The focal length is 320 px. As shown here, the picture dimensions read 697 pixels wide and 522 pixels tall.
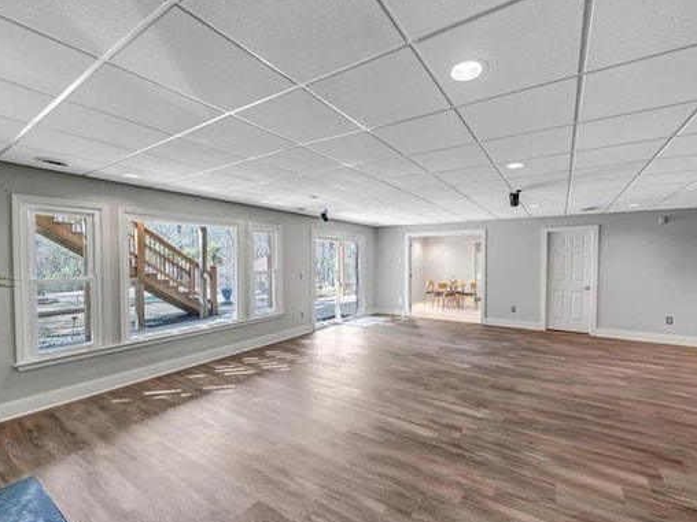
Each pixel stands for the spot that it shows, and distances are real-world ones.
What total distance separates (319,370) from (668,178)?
15.8ft

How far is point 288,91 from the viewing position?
1799 millimetres

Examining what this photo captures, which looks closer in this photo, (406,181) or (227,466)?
(227,466)

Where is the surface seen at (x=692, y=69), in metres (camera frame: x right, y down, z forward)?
(1.65, -0.92, 1.40)

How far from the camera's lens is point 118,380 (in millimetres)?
4144

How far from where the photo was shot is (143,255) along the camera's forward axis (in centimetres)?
648

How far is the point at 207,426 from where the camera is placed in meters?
3.07

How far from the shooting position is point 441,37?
130cm

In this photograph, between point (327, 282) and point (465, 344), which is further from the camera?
point (327, 282)

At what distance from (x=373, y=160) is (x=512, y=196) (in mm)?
2149

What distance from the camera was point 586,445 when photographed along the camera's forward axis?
244 centimetres

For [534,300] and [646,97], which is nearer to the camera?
[646,97]

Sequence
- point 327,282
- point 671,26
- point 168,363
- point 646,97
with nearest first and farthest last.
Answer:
point 671,26 → point 646,97 → point 168,363 → point 327,282

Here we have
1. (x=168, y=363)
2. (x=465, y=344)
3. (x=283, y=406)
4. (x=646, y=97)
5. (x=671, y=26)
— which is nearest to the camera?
(x=671, y=26)

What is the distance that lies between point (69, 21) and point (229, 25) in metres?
0.60

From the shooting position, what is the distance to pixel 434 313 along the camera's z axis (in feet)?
28.9

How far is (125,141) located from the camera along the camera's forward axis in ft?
8.90

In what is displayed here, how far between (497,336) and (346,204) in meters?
3.89

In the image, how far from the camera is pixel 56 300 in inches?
153

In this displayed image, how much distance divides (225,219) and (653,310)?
25.2 feet

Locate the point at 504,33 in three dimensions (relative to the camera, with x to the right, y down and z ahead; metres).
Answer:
(0.63, -0.91, 1.25)

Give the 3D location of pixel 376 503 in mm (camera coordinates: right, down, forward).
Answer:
(191, 1522, 1997)

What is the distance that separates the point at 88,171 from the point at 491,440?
4.79 m
